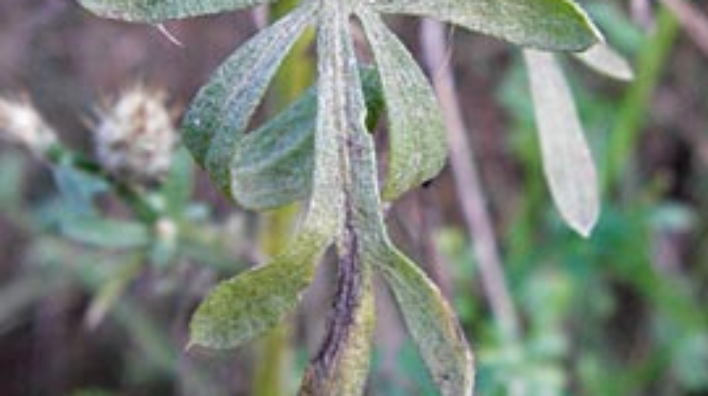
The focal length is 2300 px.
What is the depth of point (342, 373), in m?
0.228
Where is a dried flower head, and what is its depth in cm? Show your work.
Location: (135, 135)
Endpoints: (135, 87), (137, 182)
Apparent size = √((137 − 135)² + (182 − 87)²) = 95 px
True size ≈ 1.3 cm
Depth = focal length × true size ÷ apparent size = 2300 × 1.3 ÷ 95 = 31.5 cm
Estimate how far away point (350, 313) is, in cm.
22.9
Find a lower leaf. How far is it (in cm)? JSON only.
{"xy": [344, 384], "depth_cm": 22.8}
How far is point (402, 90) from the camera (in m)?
0.233
